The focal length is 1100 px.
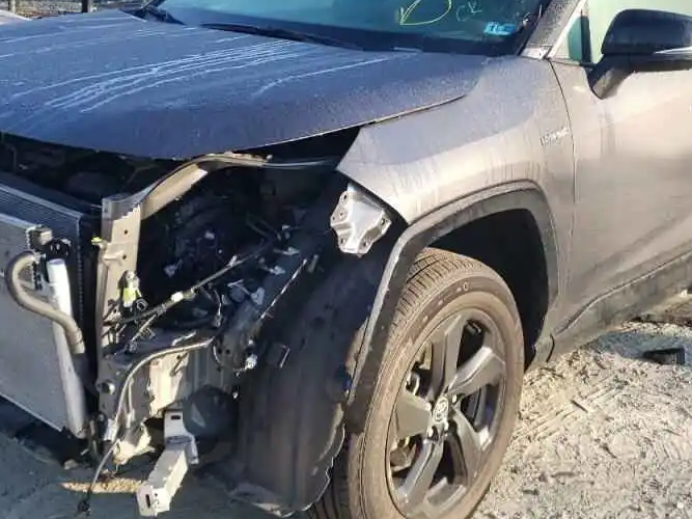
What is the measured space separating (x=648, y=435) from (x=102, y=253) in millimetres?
2277

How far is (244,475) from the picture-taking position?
291 cm

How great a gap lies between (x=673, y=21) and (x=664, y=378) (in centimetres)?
169

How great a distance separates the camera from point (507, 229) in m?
3.40

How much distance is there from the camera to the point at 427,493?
3243 millimetres

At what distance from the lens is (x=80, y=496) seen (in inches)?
138

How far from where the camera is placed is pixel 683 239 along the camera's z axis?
4216 mm

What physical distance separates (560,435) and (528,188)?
116 centimetres

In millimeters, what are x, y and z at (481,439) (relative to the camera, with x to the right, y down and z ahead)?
(419, 553, 3394)

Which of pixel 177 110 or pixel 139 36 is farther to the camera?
pixel 139 36

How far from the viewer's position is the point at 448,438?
10.7 ft

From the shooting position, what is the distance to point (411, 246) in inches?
112

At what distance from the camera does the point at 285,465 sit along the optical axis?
2.82 m

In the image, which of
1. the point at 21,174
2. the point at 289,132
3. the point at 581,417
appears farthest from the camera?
the point at 581,417

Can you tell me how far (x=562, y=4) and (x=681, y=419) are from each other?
1.66 m

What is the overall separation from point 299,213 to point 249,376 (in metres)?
0.44

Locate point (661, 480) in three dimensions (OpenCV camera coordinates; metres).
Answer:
(1.06, 0.74, 3.71)

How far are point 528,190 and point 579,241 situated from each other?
1.37ft

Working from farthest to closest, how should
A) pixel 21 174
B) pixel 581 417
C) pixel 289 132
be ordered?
pixel 581 417 → pixel 21 174 → pixel 289 132

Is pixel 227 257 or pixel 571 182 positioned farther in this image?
pixel 571 182

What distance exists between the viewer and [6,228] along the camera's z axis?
2.77 metres

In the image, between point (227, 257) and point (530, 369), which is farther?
point (530, 369)

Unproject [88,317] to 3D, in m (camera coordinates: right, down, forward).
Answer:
(-0.63, 0.14, 2.73)
